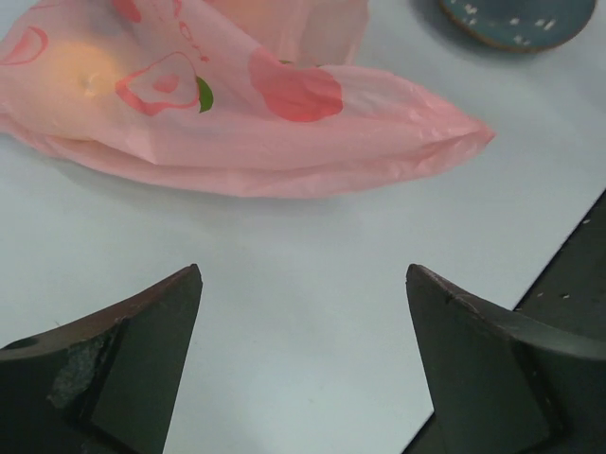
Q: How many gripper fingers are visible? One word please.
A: Two
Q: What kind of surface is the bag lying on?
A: A smooth, pale, whitish surface
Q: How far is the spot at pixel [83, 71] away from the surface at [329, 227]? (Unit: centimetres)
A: roughly 26.7 cm
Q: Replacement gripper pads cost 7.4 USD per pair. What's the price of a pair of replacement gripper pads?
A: A pair of replacement gripper pads costs 7.4 USD.
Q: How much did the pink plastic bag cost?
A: Can't tell from the photo
